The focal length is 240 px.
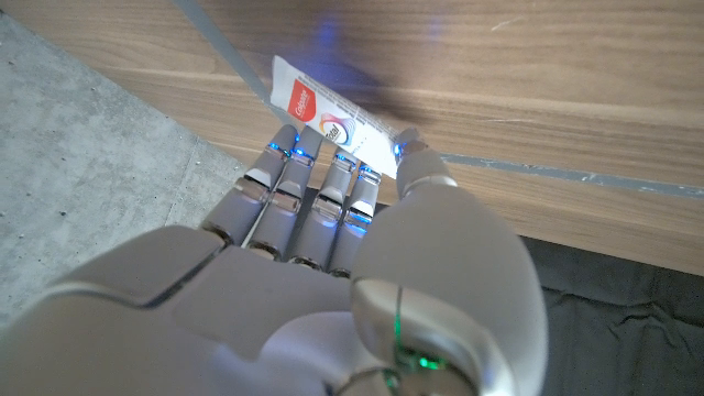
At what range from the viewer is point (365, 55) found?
5.64 inches

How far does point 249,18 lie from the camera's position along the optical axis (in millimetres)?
143

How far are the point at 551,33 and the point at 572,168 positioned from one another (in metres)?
0.133

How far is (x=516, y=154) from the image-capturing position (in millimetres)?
196

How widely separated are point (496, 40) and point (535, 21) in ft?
0.049

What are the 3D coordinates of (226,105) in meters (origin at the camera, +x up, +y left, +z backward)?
(0.098, 0.130, -0.262)

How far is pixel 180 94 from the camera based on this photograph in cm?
27.1

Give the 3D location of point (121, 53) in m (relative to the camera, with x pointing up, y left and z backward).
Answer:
(0.127, 0.206, -0.222)

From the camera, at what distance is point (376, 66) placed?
0.489ft

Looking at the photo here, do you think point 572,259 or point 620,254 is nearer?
point 620,254

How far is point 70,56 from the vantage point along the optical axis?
26.4cm

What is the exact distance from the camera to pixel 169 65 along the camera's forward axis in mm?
218

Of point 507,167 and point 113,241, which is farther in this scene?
point 113,241

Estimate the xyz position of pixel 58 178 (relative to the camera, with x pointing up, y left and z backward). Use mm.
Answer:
(26, 325, -275)

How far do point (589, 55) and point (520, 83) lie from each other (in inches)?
1.06

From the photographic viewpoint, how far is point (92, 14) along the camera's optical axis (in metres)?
0.182

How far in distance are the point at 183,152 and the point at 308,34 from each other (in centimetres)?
35.8

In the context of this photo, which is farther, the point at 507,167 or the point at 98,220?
the point at 98,220

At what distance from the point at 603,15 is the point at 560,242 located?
0.401 m

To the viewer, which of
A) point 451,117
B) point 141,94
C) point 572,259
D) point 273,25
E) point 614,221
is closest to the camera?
point 273,25

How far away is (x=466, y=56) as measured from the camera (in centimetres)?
12.5

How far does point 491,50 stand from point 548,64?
0.091 feet

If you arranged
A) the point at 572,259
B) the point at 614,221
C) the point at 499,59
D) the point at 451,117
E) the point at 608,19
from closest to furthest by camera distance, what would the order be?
1. the point at 608,19
2. the point at 499,59
3. the point at 451,117
4. the point at 614,221
5. the point at 572,259
